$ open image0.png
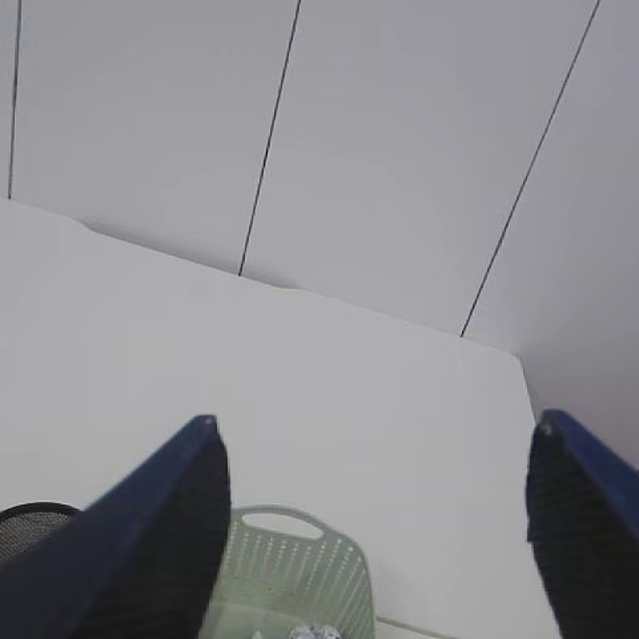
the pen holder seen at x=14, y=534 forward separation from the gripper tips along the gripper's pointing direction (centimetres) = 25.7
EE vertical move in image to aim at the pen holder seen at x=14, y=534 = down
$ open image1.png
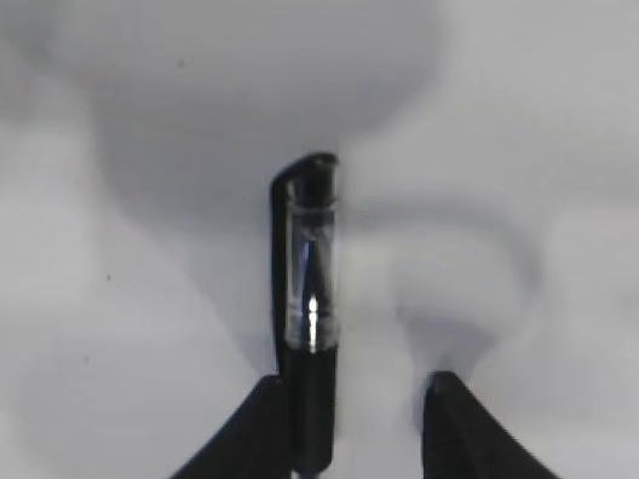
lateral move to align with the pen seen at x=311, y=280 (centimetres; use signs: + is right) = -0.8
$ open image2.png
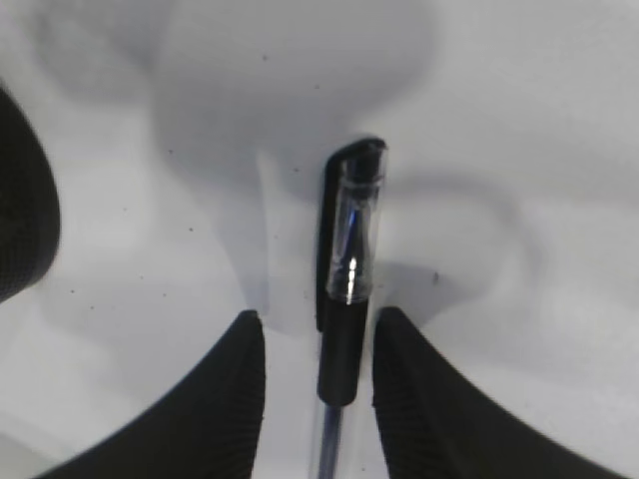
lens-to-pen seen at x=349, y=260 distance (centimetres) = 10.3
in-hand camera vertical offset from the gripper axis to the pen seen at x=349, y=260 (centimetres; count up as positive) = 2.3
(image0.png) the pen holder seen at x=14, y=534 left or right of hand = left
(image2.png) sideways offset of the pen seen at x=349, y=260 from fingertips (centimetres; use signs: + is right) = 0.7
